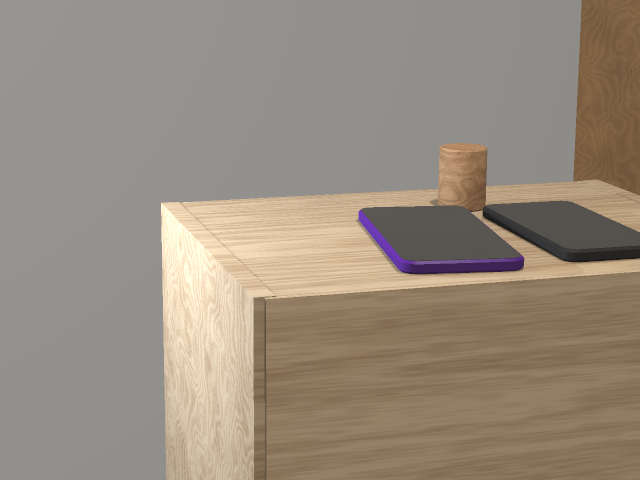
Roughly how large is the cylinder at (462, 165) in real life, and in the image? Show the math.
Physical size ≈ 4.5 cm
Opposite edges: (461, 205), (463, 143)
Size in the image = √((463 − 461)² + (205 − 143)²) = 62 px
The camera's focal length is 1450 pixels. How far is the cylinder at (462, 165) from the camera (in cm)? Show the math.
Distance from the camera = focal length × physical size ÷ size in the image = 1450 × 4.5 ÷ 62 = 105.2 cm
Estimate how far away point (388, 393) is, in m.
0.841
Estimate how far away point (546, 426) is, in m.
0.877
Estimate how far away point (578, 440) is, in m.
0.886
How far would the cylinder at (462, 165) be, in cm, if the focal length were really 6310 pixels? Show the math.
Distance from the camera = focal length × physical size ÷ size in the image = 6310 × 4.5 ÷ 62 = 458.0 cm
